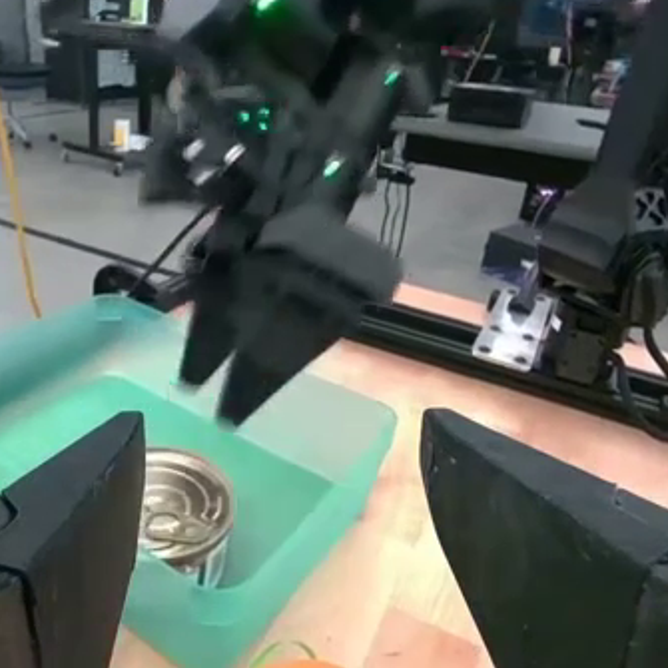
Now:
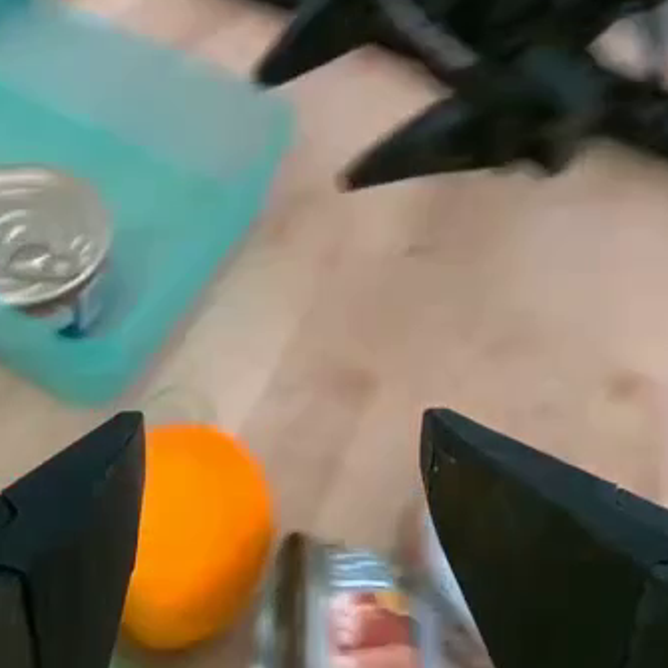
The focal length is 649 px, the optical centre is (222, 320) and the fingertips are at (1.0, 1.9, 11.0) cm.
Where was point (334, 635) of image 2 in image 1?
out of view
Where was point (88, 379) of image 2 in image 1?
[206, 630]
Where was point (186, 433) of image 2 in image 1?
[294, 662]
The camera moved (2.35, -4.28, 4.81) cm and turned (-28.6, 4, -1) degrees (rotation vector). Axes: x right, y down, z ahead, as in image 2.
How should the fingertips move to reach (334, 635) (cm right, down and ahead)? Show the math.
Same point in image 1: out of view, so can't triangulate
Depth: about 17.8 cm
Right of the camera = (x - centre x) * depth / focal length = (334 - 222) * 17.8 / 649 = 3.1 cm
Down from the camera = (y - centre y) * depth / focal length = (635 - 320) * 17.8 / 649 = 8.6 cm
Offset = (right, down, depth) - fingertips = (3.1, 8.6, 17.8) - (1.0, 1.9, 11.0) = (2.1, 6.7, 6.8) cm
Between the fingers? no
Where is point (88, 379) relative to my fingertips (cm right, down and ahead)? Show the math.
Same point in image 1: (206, 630)
Lens distortion: small
Corrected for the turn = (206, 630) rotated by (28.6, -4, 1) degrees = (161, 285)
Parallax in y = 285 - 379 = -94 px
Pixels from centre = 285 - 320 = -35 px
Depth = (focal length * move down - pixels from centre * move ahead) / parallax = (649 * (-4.28) - (-35) * 4.81) / (-94) = (-2777.72 - (-168.35)) / (-94) = -2609.37 / (-94) = 27.8 cm
Right of the camera = (x - centre x) * depth / focal length = (88 - 222) * 27.8 / 649 = -5.7 cm
Down from the camera = (y - centre y) * depth / focal length = (379 - 320) * 27.8 / 649 = 2.5 cm
Offset = (right, down, depth) - fingertips = (-5.7, 2.5, 27.8) - (1.0, 1.9, 11.0) = (-6.7, 0.6, 16.8) cm
Between the fingers? no
